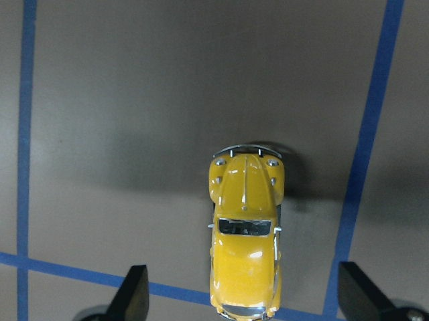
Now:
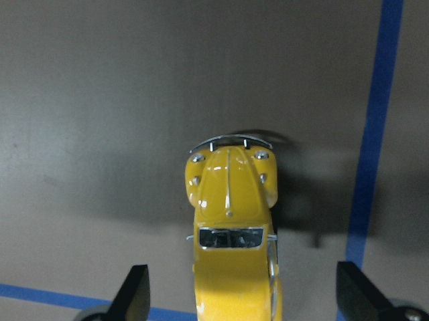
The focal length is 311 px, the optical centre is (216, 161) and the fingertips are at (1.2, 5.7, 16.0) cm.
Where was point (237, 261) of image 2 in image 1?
[249, 246]
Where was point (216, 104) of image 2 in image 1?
[237, 118]
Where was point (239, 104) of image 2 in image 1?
[256, 120]
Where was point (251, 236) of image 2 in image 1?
[261, 227]
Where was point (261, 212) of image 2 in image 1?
[270, 208]
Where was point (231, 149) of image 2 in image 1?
[248, 156]
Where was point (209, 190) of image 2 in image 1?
[229, 189]
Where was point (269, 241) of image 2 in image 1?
[275, 232]
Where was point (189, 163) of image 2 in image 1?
[213, 165]
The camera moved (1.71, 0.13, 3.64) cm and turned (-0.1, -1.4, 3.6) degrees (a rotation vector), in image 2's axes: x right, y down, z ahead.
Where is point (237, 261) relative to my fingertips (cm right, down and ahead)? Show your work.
Same point in image 1: (249, 246)
Lens distortion: small
Corrected for the turn = (249, 246) rotated by (0.1, 1.4, -3.6) degrees = (262, 243)
Parallax in x = 262 - 237 = 25 px
Pixels from centre = 262 - 216 = 46 px
Depth = (focal length * move right - pixels from centre * move ahead) / parallax = (311 * 1.71 - 46 * 3.64) / 25 = (531.81 - 167.44) / 25 = 364.37 / 25 = 14.6 cm
Right of the camera = (x - centre x) * depth / focal length = (237 - 216) * 14.6 / 311 = 1.0 cm
Down from the camera = (y - centre y) * depth / focal length = (261 - 161) * 14.6 / 311 = 4.7 cm
Offset = (right, down, depth) - fingertips = (1.0, 4.7, 14.6) - (1.2, 5.7, 16.0) = (-0.2, -1.0, -1.4) cm
Between the fingers? maybe
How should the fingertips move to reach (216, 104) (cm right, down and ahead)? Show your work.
Same point in image 1: (237, 118)
Lens distortion: small
Corrected for the turn = (237, 118) rotated by (0.1, 1.4, -3.6) degrees = (242, 116)
Parallax in x = 242 - 216 = 26 px
Pixels from centre = 242 - 216 = 26 px
Depth = (focal length * move right - pixels from centre * move ahead) / parallax = (311 * 1.71 - 26 * 3.64) / 26 = (531.81 - 94.64) / 26 = 437.17 / 26 = 16.8 cm
Right of the camera = (x - centre x) * depth / focal length = (216 - 216) * 16.8 / 311 = 0.0 cm
Down from the camera = (y - centre y) * depth / focal length = (104 - 161) * 16.8 / 311 = -3.1 cm
Offset = (right, down, depth) - fingertips = (0.0, -3.1, 16.8) - (1.2, 5.7, 16.0) = (-1.2, -8.8, 0.8) cm
Between the fingers? no
